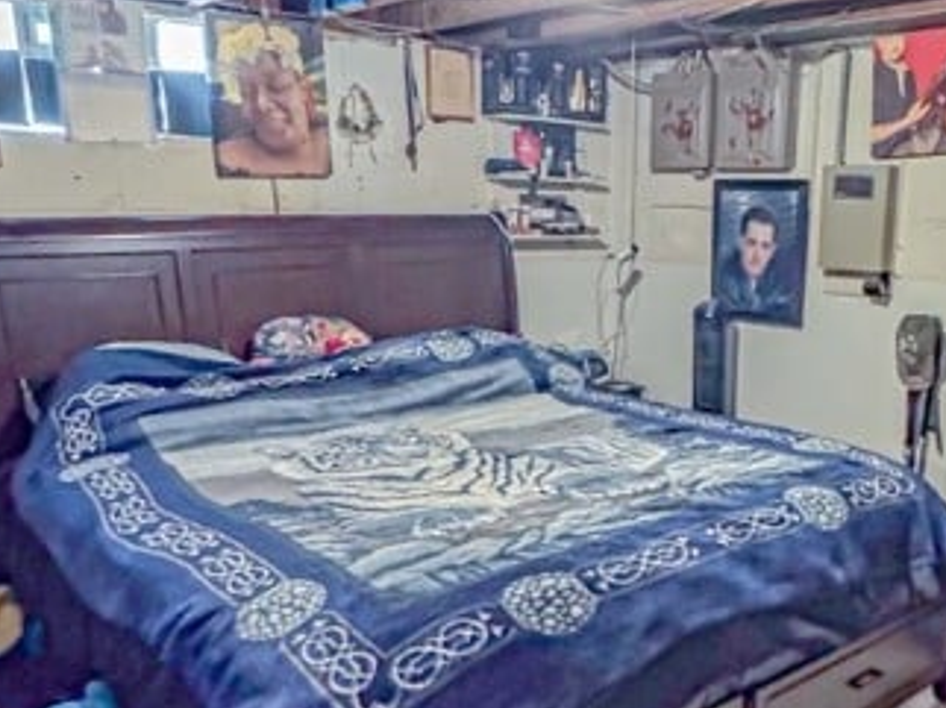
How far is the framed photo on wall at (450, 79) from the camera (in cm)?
414.8
